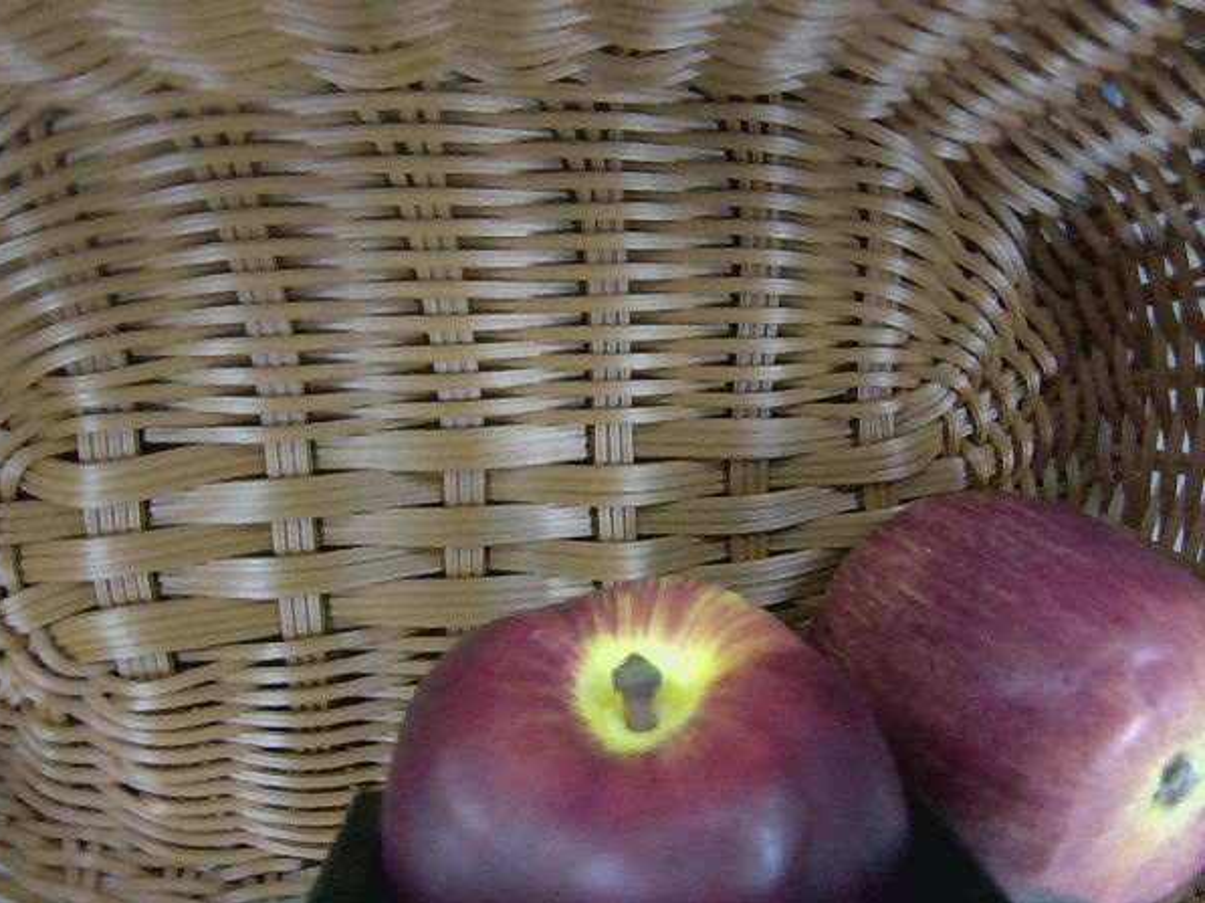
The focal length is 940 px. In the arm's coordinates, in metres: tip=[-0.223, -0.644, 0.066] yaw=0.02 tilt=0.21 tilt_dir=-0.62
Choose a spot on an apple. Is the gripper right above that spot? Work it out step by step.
Apple: at (636, 782)
Going straight down, the gripper lands at: (575, 687)
Offset right in the image: about -0.006 m, after correcting for the viewing angle (in raw pixels, the point is right of the landing spot)
Offset up in the image: about 0.026 m, after correcting for the viewing angle (in raw pixels, the point is below the landing spot)
Image right, in the arm's axes = (cos(yaw), sin(yaw)) = (cos(0.02), sin(0.02)) = (1.000, 0.020)
Image up, in the arm's axes = (-sin(yaw), cos(yaw)) = (-0.020, 1.000)
Move = offset right * image right + offset up * image up = -0.006 * (1.000, 0.020) + 0.026 * (-0.020, 1.000) = (-0.007, 0.026) m
Target = tip + move = (-0.223, -0.644) + (-0.007, 0.026) = (-0.230, -0.618) m
Length of the move = sqrt((-0.007)^2 + 0.026^2) = 0.027 m
Lined up (within 0.02 m)? 0.027 >= 0.02, so no
